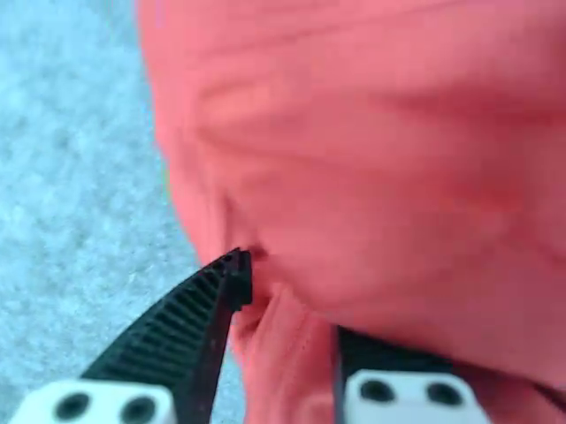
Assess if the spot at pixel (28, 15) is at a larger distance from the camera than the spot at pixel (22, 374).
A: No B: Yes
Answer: A
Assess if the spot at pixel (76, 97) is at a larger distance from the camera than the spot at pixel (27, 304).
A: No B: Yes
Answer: A
